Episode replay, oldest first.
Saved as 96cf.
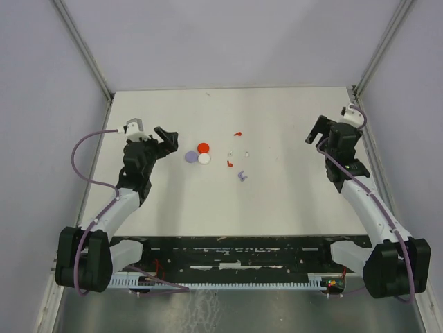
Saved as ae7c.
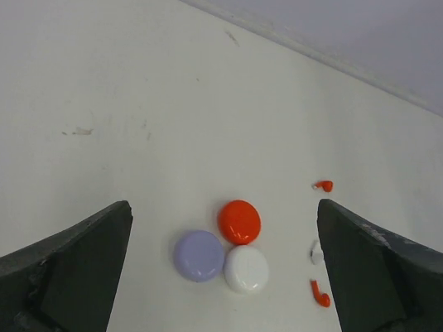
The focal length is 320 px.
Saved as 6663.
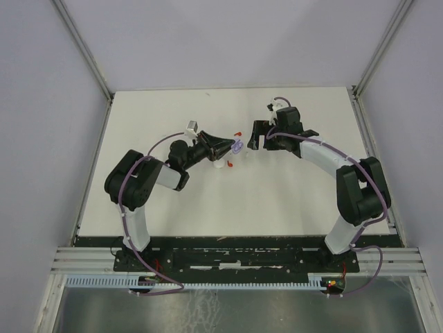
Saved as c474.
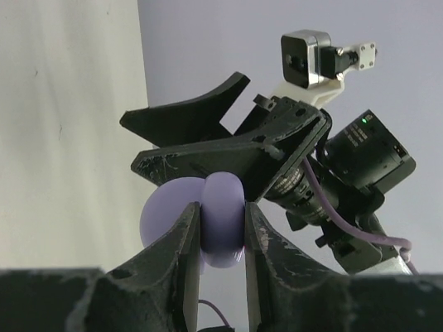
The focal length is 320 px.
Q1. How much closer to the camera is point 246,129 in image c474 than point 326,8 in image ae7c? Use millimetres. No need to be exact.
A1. 215 mm

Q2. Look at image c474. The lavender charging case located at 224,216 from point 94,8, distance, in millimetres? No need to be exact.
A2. Approximately 390 mm

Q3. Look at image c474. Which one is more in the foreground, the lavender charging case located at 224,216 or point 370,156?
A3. The lavender charging case located at 224,216

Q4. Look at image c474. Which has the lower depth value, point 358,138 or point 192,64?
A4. Point 358,138

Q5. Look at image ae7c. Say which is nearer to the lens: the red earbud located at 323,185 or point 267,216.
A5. Point 267,216

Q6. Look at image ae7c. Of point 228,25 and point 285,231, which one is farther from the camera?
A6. Point 228,25

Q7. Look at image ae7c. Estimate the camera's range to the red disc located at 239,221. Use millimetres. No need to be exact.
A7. Approximately 341 mm

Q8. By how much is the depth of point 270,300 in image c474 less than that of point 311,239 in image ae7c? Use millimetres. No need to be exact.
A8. 326 mm

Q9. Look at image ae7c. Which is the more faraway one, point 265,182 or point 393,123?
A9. Point 393,123

